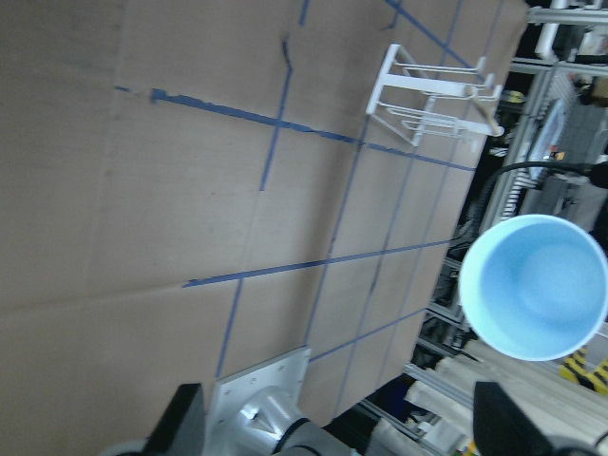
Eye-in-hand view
Seen from the camera, the spot at 76,82 lies at a depth of 41.2 cm.
Seen from the camera, the spot at 213,83 lies at a depth of 53.2 cm.
Seen from the camera, the spot at 196,387 lies at a depth of 14.0 cm.
Seen from the camera, the spot at 54,193 lies at a depth of 43.0 cm.
Seen from the camera, the spot at 353,21 lies at a depth of 69.6 cm.
Seen from the camera, the spot at 314,298 lies at a depth of 89.2 cm.
